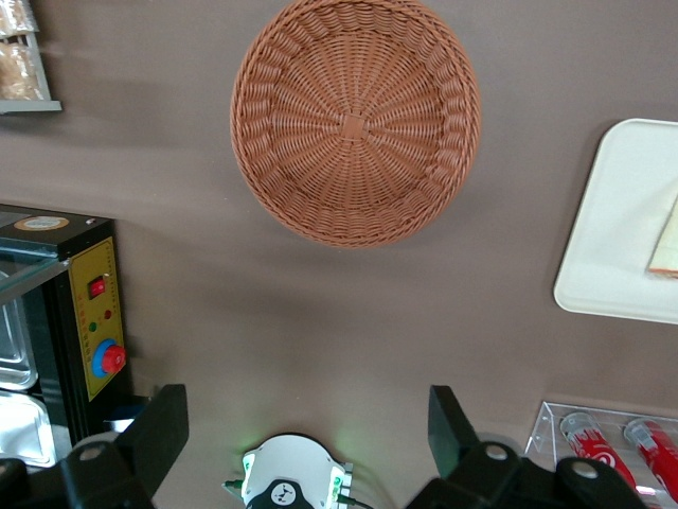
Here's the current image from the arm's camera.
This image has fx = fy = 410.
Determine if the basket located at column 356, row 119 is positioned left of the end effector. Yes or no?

No.

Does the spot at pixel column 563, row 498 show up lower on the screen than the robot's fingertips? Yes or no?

Yes.

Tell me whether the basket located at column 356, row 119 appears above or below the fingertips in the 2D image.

Above.

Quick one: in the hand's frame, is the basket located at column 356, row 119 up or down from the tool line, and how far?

Up 0.168 m.

